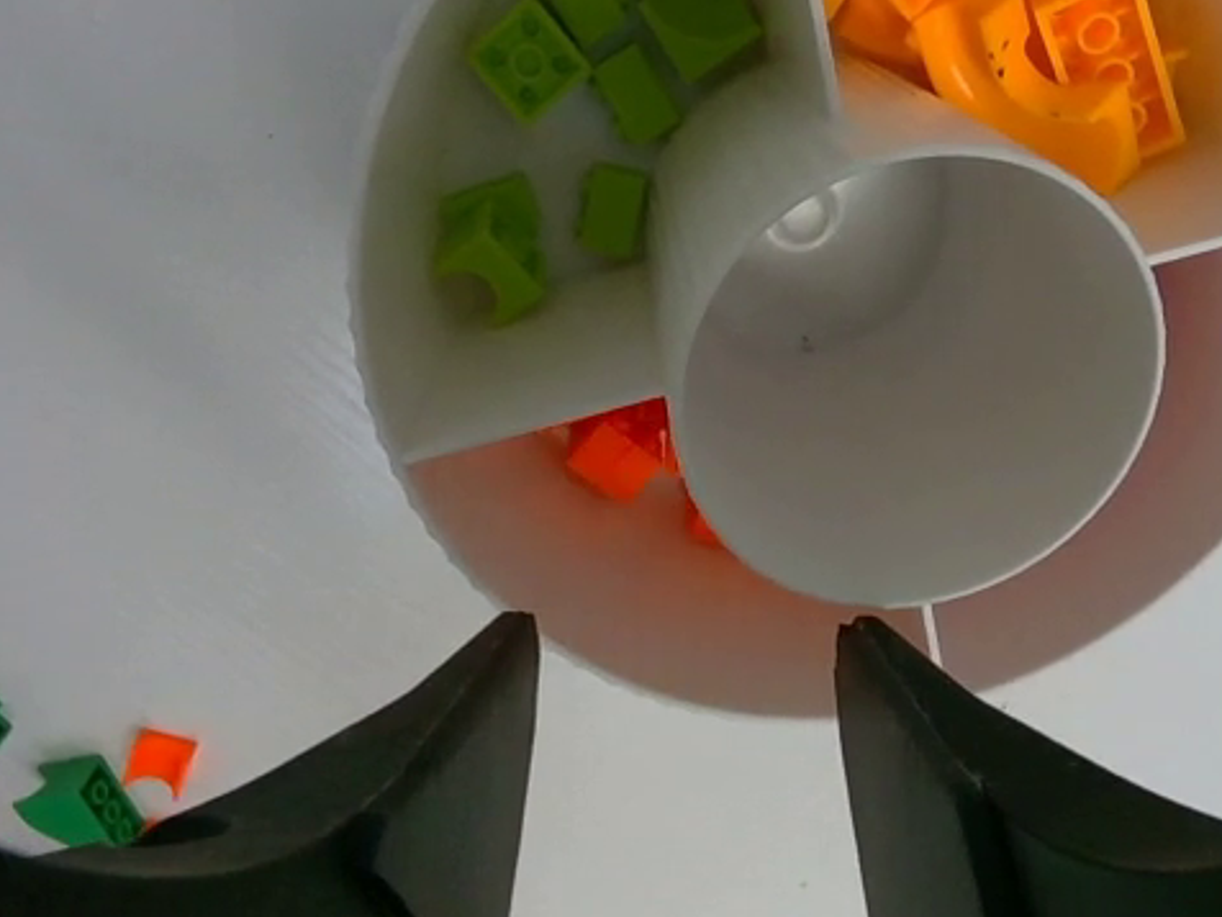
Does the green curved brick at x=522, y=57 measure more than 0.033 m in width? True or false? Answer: false
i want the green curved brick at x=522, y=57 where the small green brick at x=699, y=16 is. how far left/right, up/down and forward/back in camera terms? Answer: 0.031 m to the right, 0.007 m up and 0.001 m back
